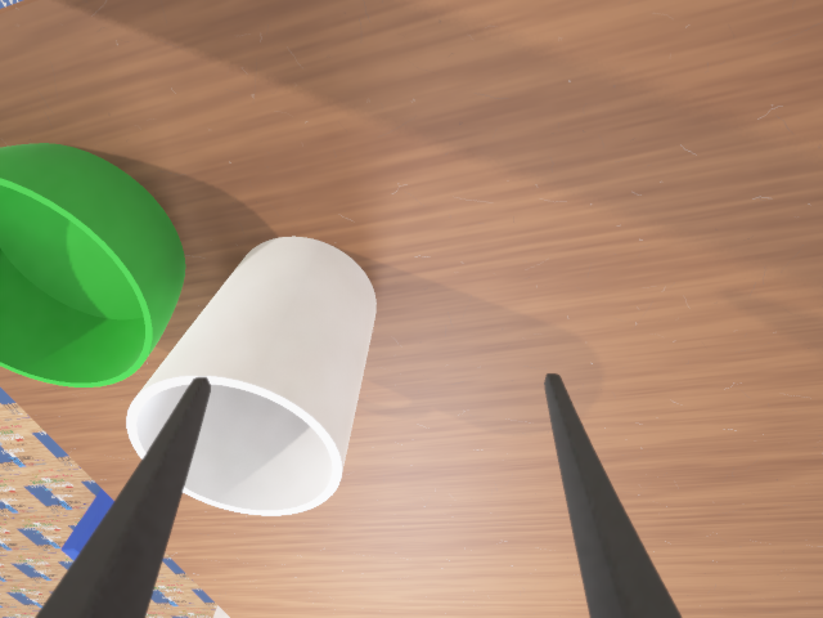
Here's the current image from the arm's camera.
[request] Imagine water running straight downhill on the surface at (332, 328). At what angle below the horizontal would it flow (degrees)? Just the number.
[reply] 88
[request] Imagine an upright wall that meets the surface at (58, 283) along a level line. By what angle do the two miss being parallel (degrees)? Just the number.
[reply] 90
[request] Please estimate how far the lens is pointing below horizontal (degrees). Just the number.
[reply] 53
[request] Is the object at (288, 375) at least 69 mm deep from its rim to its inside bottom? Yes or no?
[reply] Yes
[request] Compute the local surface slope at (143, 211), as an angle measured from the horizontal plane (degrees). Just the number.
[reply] 79
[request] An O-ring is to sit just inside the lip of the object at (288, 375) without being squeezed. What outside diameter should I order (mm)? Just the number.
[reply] 88
